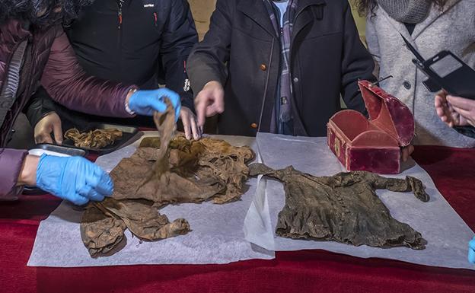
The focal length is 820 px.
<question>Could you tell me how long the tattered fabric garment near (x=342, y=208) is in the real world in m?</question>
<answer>Around 0.43 meters.</answer>
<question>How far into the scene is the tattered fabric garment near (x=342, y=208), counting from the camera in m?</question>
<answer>Around 1.96 meters.</answer>
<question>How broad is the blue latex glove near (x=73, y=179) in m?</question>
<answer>Around 0.10 meters.</answer>
